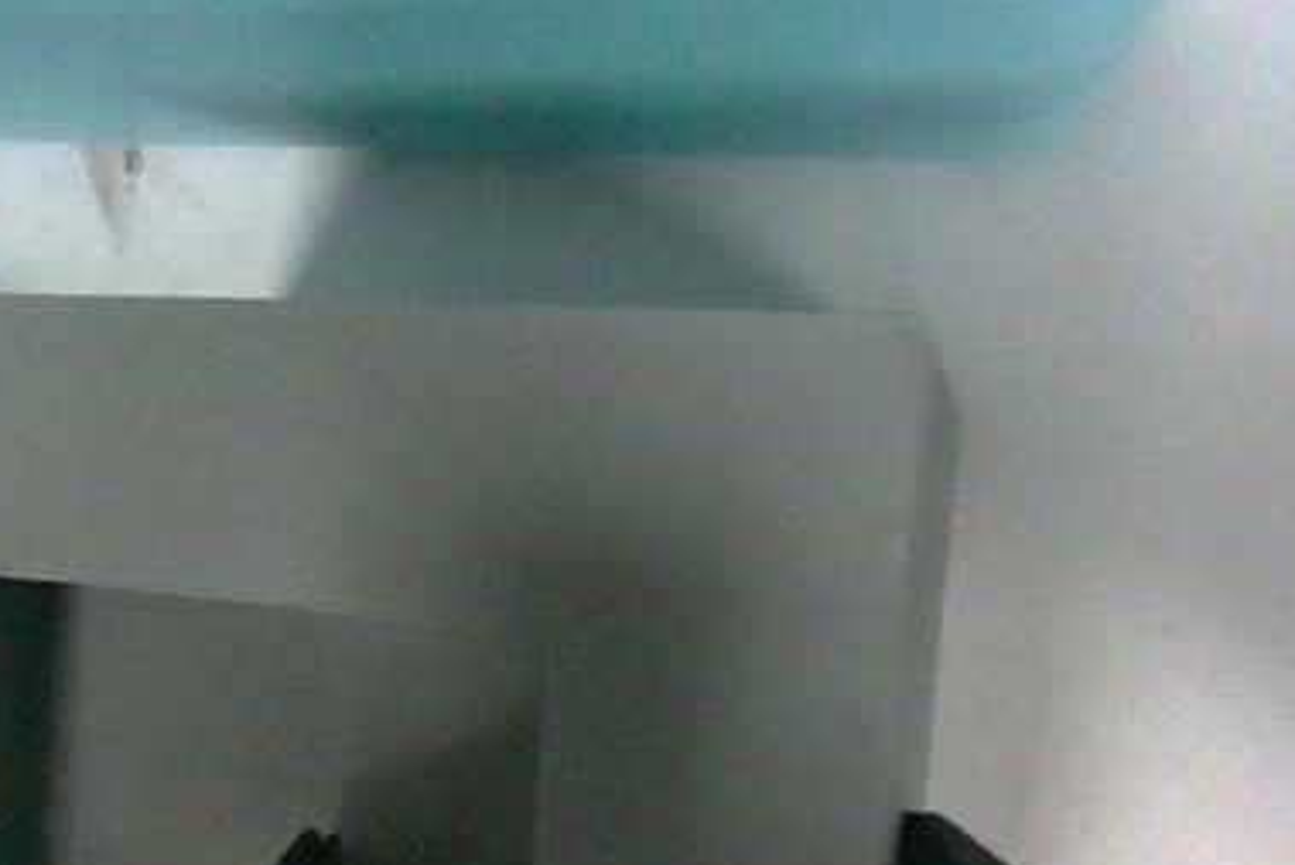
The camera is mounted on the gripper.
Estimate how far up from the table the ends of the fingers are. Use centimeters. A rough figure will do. 7
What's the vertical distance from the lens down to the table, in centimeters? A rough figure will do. 16
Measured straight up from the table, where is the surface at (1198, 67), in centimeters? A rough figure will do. 0
